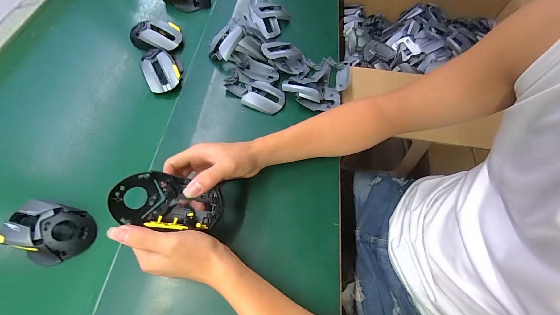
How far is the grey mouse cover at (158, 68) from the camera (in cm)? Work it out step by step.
Endpoints: (151, 49), (169, 91)
Actual size: about 8.6 cm
Size in the image = sqrt((169 - 151)^2 + (91 - 49)^2) = 46 px
Focal length: about 250 px
Distance = focal length * actual size / size in the image = 250 * 8.6 / 46 = 46.7 cm
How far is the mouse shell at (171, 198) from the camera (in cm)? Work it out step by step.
Endpoints: (109, 193), (222, 210)
Actual size: about 13.7 cm
Size in the image = sqrt((222 - 109)^2 + (210 - 193)^2) = 114 px
Distance = focal length * actual size / size in the image = 250 * 13.7 / 114 = 30.0 cm
